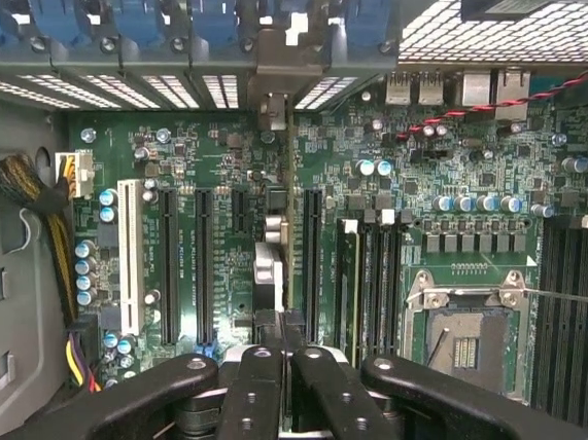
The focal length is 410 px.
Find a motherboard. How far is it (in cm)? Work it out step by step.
Pixel: (406, 234)
Edge pixels: (74, 227), (542, 245)
Size in the image = √((542 − 74)² + (245 − 227)²) = 468 px
Physical size ≈ 27.7 cm
Depth = focal length × physical size ÷ size in the image = 410 × 27.7 ÷ 468 = 24.3 cm
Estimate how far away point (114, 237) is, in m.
0.228
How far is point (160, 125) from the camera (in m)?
0.229
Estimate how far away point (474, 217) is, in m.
0.238
